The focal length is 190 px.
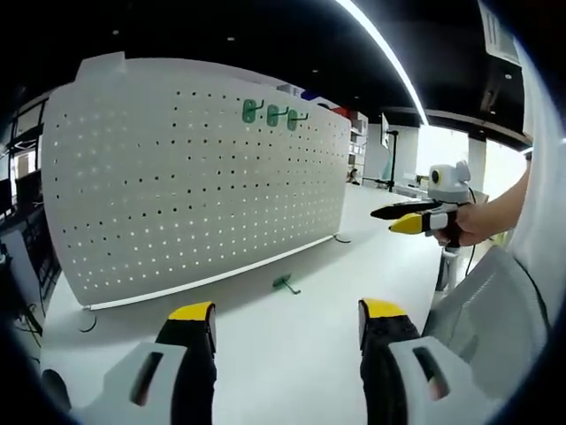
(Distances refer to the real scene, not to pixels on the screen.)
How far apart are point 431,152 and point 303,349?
6.195 metres

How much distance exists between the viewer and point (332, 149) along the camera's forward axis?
467 millimetres

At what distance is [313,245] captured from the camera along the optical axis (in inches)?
20.65

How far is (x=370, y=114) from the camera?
455.0cm

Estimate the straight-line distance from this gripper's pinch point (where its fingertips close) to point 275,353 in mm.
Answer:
153

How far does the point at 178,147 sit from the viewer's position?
23.0 cm

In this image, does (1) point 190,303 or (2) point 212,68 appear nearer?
(1) point 190,303

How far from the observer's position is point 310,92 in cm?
340.6

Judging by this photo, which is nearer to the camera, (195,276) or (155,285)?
(155,285)

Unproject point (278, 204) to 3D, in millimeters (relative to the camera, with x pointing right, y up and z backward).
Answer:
(-15, 25, -394)

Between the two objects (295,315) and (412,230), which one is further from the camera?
(295,315)

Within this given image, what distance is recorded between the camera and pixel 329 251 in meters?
0.492

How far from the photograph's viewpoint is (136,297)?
0.755 feet

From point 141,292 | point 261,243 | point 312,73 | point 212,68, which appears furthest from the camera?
point 312,73

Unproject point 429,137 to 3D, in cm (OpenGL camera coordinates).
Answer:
(437.5, 238.3, -405.5)

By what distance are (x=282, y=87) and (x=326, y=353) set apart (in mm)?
3296

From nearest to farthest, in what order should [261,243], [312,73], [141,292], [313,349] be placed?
[313,349], [141,292], [261,243], [312,73]

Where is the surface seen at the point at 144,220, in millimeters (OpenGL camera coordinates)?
(-212, -7, -224)

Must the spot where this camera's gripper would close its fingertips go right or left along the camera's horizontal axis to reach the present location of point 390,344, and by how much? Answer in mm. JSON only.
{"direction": "right", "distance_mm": 46}

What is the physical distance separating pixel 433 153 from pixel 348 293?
603.2 cm

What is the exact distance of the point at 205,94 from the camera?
0.227m

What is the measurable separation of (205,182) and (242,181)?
0.228 ft

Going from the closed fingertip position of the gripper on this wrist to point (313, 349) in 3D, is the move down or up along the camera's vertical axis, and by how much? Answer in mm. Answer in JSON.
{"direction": "down", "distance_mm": 133}

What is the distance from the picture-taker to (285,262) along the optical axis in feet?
1.410

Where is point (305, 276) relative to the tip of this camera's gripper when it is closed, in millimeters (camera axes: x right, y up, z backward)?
(45, -78, -258)

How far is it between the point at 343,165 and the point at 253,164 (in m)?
0.309

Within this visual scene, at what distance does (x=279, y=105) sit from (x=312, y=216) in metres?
0.286
